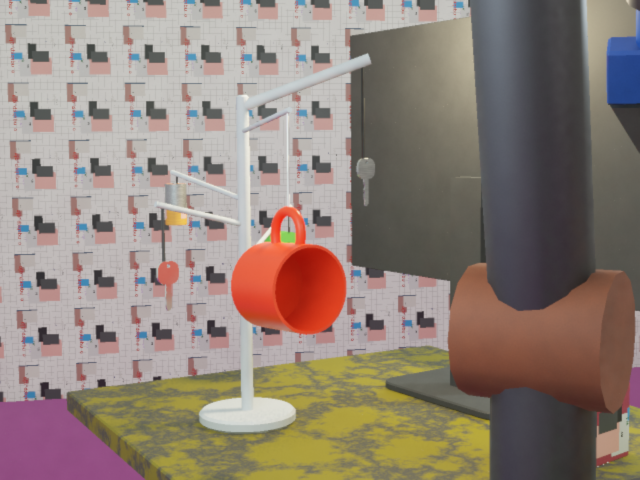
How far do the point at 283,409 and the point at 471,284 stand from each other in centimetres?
56.3

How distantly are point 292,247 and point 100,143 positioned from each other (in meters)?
3.349

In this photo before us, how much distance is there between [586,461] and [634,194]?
0.498 meters

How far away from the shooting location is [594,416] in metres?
0.642

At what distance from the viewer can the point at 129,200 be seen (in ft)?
13.771

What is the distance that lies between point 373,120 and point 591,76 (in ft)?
1.298

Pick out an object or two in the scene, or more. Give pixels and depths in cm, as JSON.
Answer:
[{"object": "battery", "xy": [176, 198], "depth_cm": 119.3}, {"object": "key", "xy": [366, 174], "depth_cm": 114.1}]

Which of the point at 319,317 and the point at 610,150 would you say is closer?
the point at 319,317

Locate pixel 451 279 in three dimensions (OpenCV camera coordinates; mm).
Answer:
(169, 51, 1272)

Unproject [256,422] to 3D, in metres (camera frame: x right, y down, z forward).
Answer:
(-0.071, 0.205, 1.114)

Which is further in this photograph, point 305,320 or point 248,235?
point 248,235

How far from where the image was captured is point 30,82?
4079 millimetres

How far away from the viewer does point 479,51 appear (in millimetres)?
596

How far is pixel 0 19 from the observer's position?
403.4 cm

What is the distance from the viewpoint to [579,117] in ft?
1.937

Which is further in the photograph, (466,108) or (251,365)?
(466,108)

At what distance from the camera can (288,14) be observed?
4248 millimetres

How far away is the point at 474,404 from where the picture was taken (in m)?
1.192
